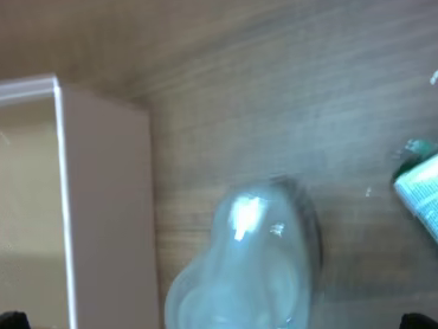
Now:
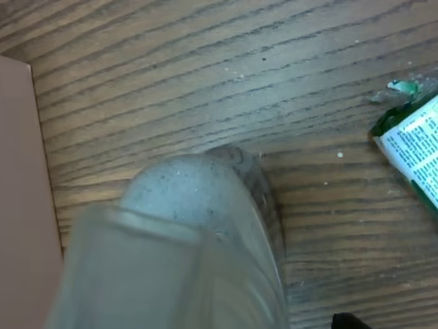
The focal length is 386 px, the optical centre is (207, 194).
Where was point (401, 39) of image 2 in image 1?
[419, 110]
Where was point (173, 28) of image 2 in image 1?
[252, 92]
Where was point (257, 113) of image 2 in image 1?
[308, 156]
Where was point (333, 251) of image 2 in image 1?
[358, 263]
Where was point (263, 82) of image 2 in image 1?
[314, 134]
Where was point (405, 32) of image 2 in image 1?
[422, 106]
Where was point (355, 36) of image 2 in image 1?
[385, 106]
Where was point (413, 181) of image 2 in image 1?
[418, 215]
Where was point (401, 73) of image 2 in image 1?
[418, 134]
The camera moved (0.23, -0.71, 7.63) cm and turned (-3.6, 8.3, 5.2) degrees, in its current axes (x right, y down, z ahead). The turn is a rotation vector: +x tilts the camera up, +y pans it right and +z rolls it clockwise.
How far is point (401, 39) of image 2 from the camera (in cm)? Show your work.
In image 1: (419, 110)
Lens distortion: small
Without the rotation = (419, 110) rotated by (3.6, -8.3, -5.2) degrees = (345, 75)
Parallax in x = 345 - 401 = -56 px
Pixels from centre = 345 - 207 = 138 px
Depth = (focal length * move right - pixels from centre * move ahead) / parallax = (386 * 0.23 - 138 * 7.63) / (-56) = (88.78 - 1052.94) / (-56) = -964.16 / (-56) = 17.2 cm
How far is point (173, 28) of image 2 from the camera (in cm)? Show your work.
In image 1: (252, 92)
Lens distortion: small
Without the rotation = (252, 92) rotated by (3.6, -8.3, -5.2) degrees = (186, 65)
Parallax in y = 65 - 28 = 37 px
Pixels from centre = 65 - 194 = -129 px
Depth = (focal length * move down - pixels from centre * move ahead) / parallax = (386 * (-0.71) - (-129) * 7.63) / 37 = (-274.06 - (-984.27)) / 37 = 710.21 / 37 = 19.2 cm
